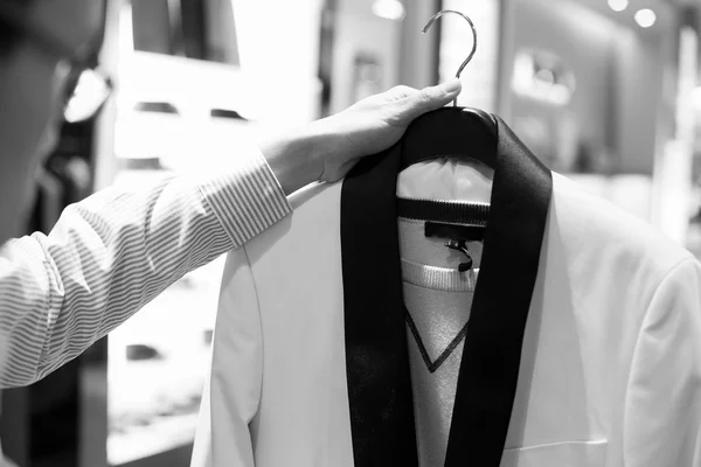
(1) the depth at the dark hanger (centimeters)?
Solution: 102.6 centimeters
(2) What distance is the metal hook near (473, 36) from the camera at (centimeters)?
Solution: 103.0 centimeters
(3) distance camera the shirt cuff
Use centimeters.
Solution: 101.8 centimeters
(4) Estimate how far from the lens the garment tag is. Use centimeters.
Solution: 103.0 centimeters
